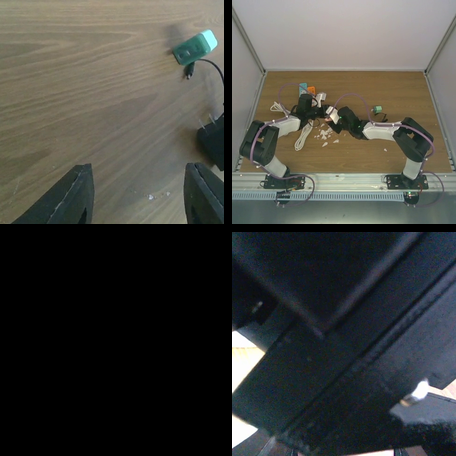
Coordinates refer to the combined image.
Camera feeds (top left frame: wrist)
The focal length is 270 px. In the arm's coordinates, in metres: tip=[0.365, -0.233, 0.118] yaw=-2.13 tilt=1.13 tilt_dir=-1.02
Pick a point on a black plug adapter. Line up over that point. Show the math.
Black plug adapter: pixel (220, 146)
Spot straight below the gripper: (20, 202)
Offset right in the image ≈ 0.199 m
Offset up in the image ≈ 0.064 m
Image right, in the arm's axes = (cos(yaw), sin(yaw)) = (cos(-2.13), sin(-2.13)) = (-0.531, -0.848)
Image up, in the arm's axes = (-sin(yaw), cos(yaw)) = (0.848, -0.531)
Move = offset right × image right + offset up × image up = 0.199 × (-0.531, -0.848) + 0.064 × (0.848, -0.531) = (-0.051, -0.203) m
Target = tip + move = (0.365, -0.233) + (-0.051, -0.203) = (0.314, -0.436) m
Length of the move = √((-0.051)² + (-0.203)²) = 0.209 m
Lined up before moving (within 0.02 m)? 0.209 ≥ 0.02, so no
